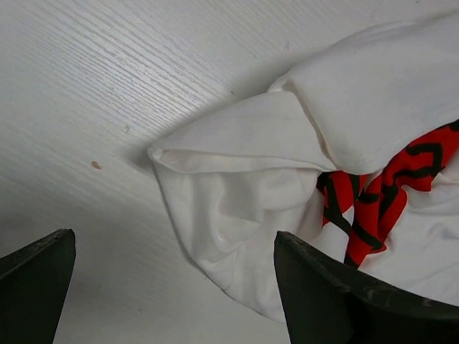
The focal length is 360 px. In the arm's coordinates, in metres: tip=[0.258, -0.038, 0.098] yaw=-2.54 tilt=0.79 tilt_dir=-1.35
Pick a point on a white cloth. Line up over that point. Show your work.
White cloth: pixel (239, 172)
Spot straight below the gripper: (130, 203)
Gap right in the image ≈ 0.063 m
Gap up in the image ≈ 0.021 m
Image right, in the arm's axes = (cos(yaw), sin(yaw)) = (cos(-2.54), sin(-2.54)) = (-0.824, -0.566)
Image up, in the arm's axes = (-sin(yaw), cos(yaw)) = (0.566, -0.824)
Move = gap right × image right + gap up × image up = 0.063 × (-0.824, -0.566) + 0.021 × (0.566, -0.824) = (-0.040, -0.053) m
Goal = tip + move = (0.258, -0.038) + (-0.040, -0.053) = (0.218, -0.091) m
Length of the move = √((-0.040)² + (-0.053)²) = 0.066 m
Lined up before moving (within 0.02 m)? 0.066 ≥ 0.02, so no
